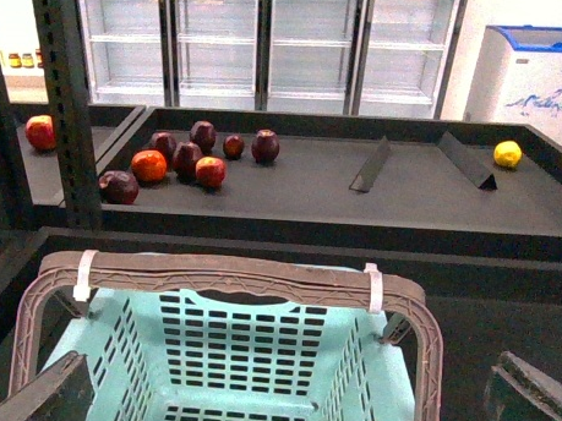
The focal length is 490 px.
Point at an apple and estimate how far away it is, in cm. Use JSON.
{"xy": [209, 169], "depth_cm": 117.8}
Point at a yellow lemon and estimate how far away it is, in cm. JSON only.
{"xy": [506, 153], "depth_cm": 133.2}
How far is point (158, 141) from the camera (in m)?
1.317
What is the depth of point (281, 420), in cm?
58.8
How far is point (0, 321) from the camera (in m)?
0.696
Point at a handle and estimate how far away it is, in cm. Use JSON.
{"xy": [307, 285], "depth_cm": 32.5}
